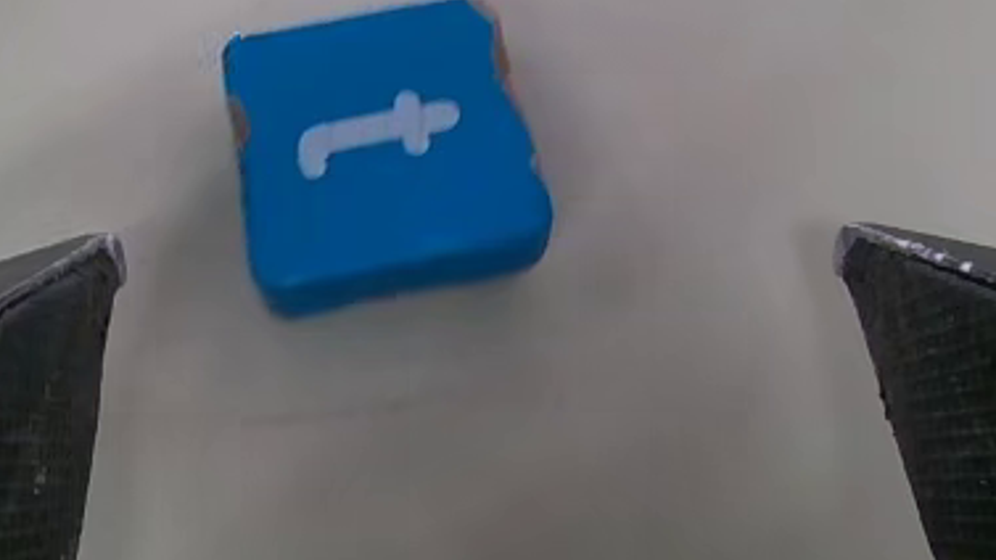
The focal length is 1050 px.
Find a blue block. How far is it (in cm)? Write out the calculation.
Location: (389, 167)
Opposite edges: (240, 181), (526, 129)
Size in pixels = sqrt((526 - 240)^2 + (181 - 129)^2) = 291 px
Physical size: about 3.0 cm
Depth = focal length * physical size / size in pixels = 1050 * 3.0 / 291 = 10.8 cm
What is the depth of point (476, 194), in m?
0.106
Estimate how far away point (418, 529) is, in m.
0.101
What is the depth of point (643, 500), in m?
0.100
